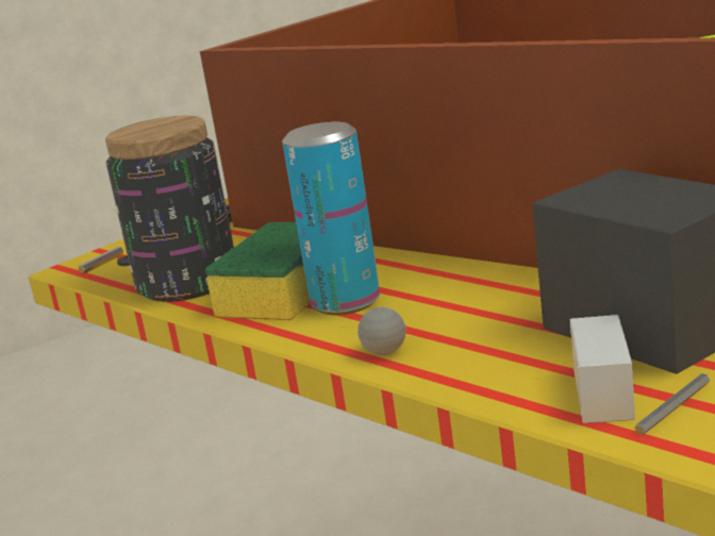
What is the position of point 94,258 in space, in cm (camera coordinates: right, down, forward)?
(-24.0, -0.8, 96.8)

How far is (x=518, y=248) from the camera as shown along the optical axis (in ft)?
2.685

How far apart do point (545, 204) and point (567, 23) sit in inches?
21.45

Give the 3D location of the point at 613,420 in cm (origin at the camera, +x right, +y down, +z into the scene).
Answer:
(14.0, 8.4, 58.6)

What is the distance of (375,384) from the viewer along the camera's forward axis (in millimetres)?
671

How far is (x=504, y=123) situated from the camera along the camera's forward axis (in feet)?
2.577

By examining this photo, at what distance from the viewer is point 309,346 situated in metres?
0.739

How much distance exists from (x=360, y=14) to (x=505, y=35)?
19.2 centimetres

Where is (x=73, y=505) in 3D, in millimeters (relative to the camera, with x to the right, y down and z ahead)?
(-638, 535, 2387)

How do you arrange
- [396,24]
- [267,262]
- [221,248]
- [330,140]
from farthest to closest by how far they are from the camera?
[396,24]
[221,248]
[267,262]
[330,140]

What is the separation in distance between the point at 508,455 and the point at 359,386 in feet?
0.385

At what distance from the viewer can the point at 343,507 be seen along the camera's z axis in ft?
7.307

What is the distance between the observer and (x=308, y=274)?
2.565 ft

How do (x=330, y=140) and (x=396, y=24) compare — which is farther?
(x=396, y=24)

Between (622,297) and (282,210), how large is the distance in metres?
0.408

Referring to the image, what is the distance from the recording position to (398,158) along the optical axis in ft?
2.829

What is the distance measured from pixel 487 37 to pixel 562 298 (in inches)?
24.07

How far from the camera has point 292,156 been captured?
2.446 ft

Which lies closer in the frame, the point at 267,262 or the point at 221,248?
the point at 267,262

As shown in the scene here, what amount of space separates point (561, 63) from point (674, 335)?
0.726 feet

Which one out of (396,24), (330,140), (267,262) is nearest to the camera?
(330,140)

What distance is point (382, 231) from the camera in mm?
902
